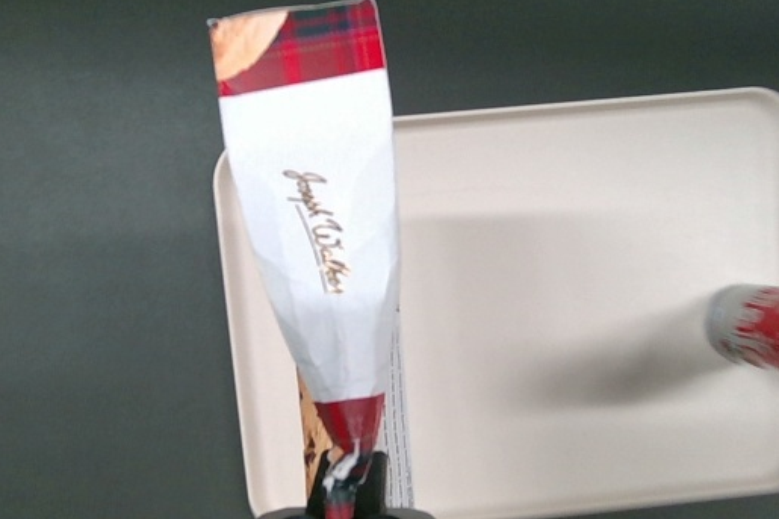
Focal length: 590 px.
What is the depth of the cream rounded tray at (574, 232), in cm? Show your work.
Real span ≈ 26.8 cm
Edges: (591, 102), (624, 507)
Span in the image = √((624 - 591)² + (507 - 102)²) = 406 px
Distance from the camera = focal length · real span / span in the image = 590 · 26.8 / 406 = 38.9 cm
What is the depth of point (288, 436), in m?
0.384
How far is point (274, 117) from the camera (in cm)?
12.4
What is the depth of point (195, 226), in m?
0.377
